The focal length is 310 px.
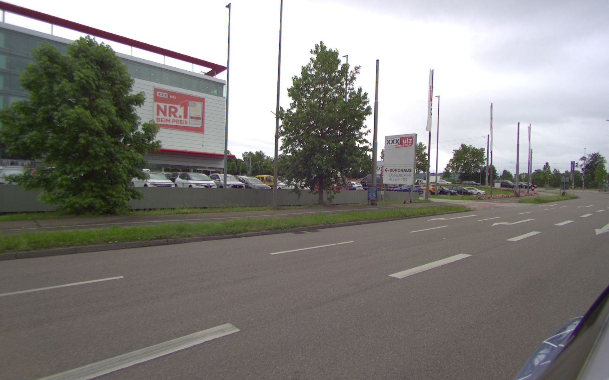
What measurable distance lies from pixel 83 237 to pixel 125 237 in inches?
35.4

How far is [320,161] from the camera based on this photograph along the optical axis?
17.7 meters

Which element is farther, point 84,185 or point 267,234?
point 84,185

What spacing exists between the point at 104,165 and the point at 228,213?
5.71 meters

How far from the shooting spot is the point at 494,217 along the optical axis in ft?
53.0

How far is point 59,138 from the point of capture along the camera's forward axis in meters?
10.8

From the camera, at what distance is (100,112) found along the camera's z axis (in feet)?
37.2

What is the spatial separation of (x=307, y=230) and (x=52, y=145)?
942cm

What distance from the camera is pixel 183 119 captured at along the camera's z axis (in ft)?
237

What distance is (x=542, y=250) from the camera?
7.54 metres

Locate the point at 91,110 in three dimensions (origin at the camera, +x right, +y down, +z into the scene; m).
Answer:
(-8.22, -2.89, 12.40)

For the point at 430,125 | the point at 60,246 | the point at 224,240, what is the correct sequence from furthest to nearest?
the point at 430,125
the point at 224,240
the point at 60,246

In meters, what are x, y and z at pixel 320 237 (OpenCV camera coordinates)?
(0.64, 1.53, 9.87)

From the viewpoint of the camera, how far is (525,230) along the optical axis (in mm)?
11049

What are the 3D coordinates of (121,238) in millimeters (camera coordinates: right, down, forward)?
(-4525, 1265, 7959)

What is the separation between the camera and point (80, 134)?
10.5m

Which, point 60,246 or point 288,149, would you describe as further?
point 288,149

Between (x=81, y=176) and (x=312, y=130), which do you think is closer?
(x=81, y=176)

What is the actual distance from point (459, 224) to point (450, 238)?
4510 mm

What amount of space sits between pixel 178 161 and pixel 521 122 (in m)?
64.8

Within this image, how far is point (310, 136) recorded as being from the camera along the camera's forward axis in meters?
18.7

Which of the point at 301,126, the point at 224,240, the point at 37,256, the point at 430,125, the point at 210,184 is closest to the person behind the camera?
the point at 37,256

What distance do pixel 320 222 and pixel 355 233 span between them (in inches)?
85.2
